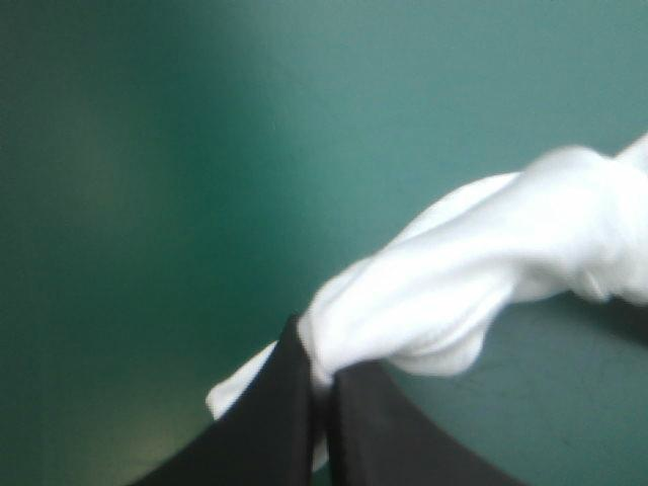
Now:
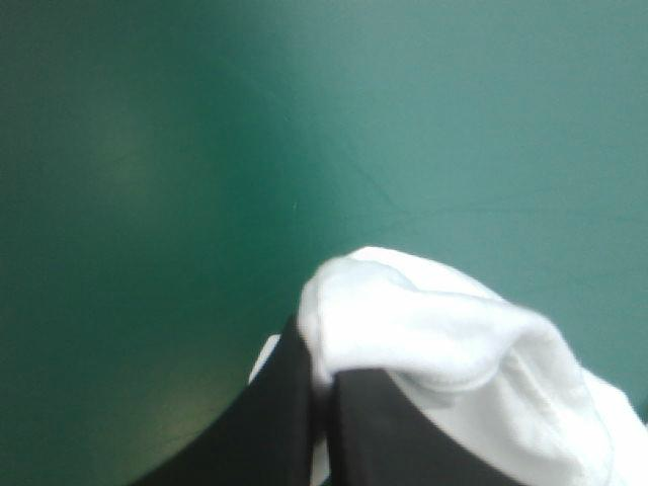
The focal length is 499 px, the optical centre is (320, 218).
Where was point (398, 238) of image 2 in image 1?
[349, 148]
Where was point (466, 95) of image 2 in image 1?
[395, 58]
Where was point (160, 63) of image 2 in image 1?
[186, 35]
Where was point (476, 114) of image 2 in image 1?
[402, 70]
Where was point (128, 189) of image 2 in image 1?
[162, 119]
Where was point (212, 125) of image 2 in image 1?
[222, 76]
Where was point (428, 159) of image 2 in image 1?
[370, 98]
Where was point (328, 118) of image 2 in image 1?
[303, 73]
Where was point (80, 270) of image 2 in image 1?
[127, 173]
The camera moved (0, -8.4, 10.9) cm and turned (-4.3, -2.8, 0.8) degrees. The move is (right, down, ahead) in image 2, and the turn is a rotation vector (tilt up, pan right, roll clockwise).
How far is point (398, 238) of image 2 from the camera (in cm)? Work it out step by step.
Match in image 1: (349, 148)
Lens distortion: small
Without the rotation = (349, 148) rotated by (4.3, 2.8, -0.8) degrees = (373, 108)
Parallax in y = 108 - 238 = -130 px
Pixels from centre = 108 - 218 = -110 px
Depth = (focal length * move down - pixels from centre * move ahead) / parallax = (499 * (-8.4) - (-110) * 10.9) / (-130) = (-4191.6 - (-1199)) / (-130) = -2992.6 / (-130) = 23.0 cm
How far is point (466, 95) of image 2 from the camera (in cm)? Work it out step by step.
Match in image 1: (395, 58)
Lens distortion: small
Without the rotation = (395, 58) rotated by (4.3, 2.8, -0.8) degrees = (420, 13)
Parallax in y = 13 - 95 = -82 px
Pixels from centre = 13 - 218 = -205 px
Depth = (focal length * move down - pixels from centre * move ahead) / parallax = (499 * (-8.4) - (-205) * 10.9) / (-82) = (-4191.6 - (-2234.5)) / (-82) = -1957.1 / (-82) = 23.9 cm
